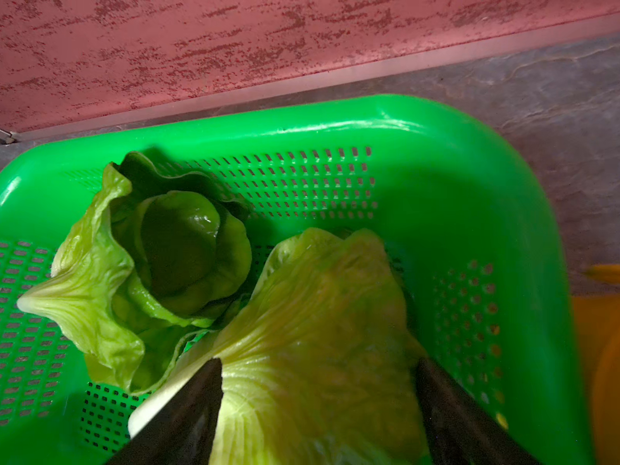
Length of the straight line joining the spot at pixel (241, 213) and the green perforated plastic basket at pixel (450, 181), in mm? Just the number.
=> 145
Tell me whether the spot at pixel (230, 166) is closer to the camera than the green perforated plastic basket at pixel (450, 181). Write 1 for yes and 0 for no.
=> 0
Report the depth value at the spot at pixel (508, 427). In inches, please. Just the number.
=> 3
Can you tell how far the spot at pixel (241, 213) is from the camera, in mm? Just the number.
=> 203
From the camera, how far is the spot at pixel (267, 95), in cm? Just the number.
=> 30
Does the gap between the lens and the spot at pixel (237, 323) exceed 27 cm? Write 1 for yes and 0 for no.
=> 0
